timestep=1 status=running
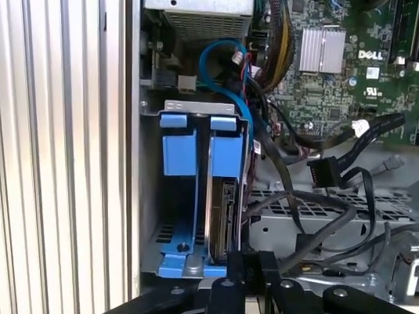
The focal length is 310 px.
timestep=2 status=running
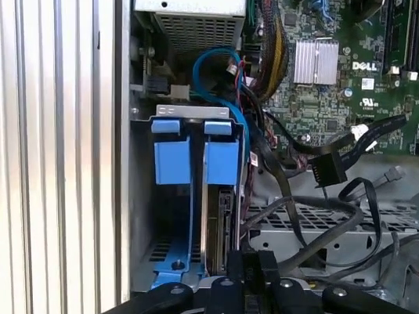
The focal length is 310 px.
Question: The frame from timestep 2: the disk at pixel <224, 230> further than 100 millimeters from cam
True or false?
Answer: True

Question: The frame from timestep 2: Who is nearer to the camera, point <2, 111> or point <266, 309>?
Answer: Point <266, 309>

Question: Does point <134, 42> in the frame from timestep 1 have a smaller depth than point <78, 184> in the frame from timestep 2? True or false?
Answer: True

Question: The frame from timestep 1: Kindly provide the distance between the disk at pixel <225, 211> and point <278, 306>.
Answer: 117 millimeters

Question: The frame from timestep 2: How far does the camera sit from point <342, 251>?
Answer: 253 millimeters

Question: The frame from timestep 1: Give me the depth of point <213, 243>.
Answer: 219 millimeters

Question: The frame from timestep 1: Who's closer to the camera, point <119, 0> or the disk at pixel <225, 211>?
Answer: The disk at pixel <225, 211>

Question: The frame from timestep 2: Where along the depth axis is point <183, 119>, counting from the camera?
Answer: 194 millimeters

